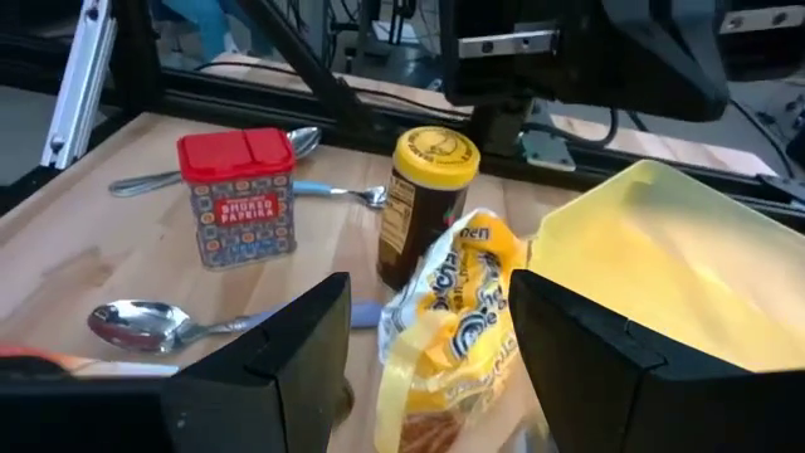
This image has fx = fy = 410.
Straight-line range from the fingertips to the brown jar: 5.1 inches.
